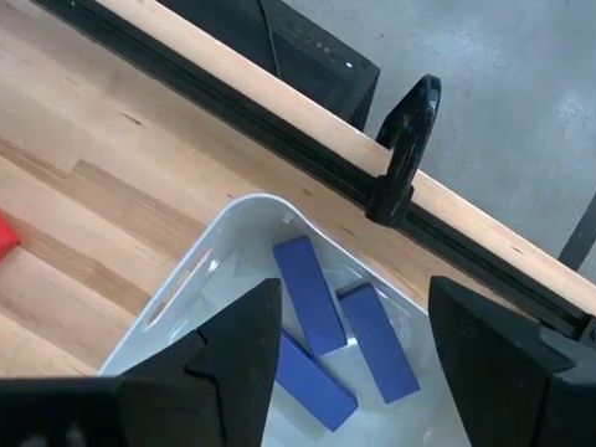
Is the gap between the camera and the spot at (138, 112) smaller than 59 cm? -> Yes
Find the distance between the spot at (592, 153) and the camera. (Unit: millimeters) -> About 1140 mm
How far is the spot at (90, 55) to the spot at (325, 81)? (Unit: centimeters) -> About 41.2 cm
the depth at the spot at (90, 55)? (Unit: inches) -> About 11.0 in
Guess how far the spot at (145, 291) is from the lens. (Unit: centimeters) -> About 27.9 cm
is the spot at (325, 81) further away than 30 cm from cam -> Yes
